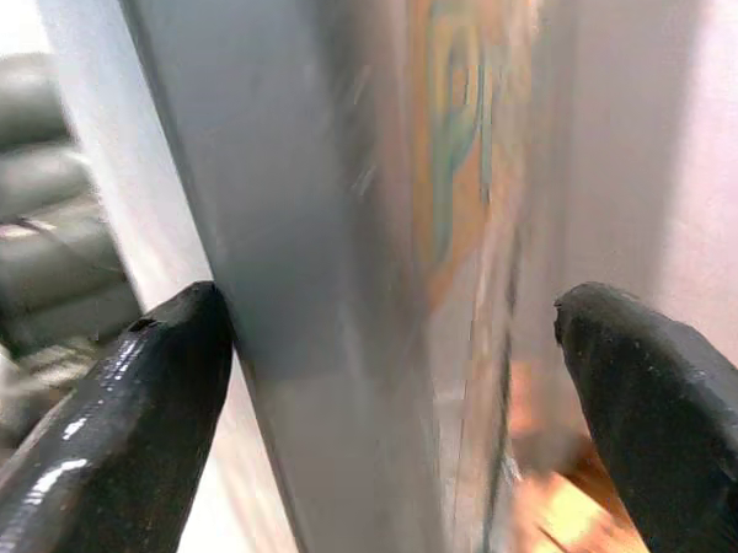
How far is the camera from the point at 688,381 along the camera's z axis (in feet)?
0.220

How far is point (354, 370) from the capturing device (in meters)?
0.088

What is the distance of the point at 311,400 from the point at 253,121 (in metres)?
0.049

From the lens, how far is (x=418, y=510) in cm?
11.0

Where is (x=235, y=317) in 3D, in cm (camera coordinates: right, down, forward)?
(-2.4, 0.7, 9.0)

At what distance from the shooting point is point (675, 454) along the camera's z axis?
6.6 cm

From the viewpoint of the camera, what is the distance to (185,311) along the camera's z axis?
0.082m

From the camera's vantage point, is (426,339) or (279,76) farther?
(426,339)

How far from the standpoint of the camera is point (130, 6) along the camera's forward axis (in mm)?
69

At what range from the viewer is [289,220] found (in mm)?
77

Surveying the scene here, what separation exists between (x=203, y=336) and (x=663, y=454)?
0.072m

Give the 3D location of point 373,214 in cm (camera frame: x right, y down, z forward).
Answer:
(0.1, -1.0, 8.1)

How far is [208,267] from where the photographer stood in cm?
10.1

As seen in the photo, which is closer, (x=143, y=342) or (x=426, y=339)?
(x=143, y=342)

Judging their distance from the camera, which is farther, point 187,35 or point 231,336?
point 231,336

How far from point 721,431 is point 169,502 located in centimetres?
7.2

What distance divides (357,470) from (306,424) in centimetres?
1.5

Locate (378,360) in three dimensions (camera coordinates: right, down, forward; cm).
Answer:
(0.2, 1.5, 8.9)

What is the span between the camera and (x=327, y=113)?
7.4 centimetres

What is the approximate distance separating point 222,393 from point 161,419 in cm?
2.1
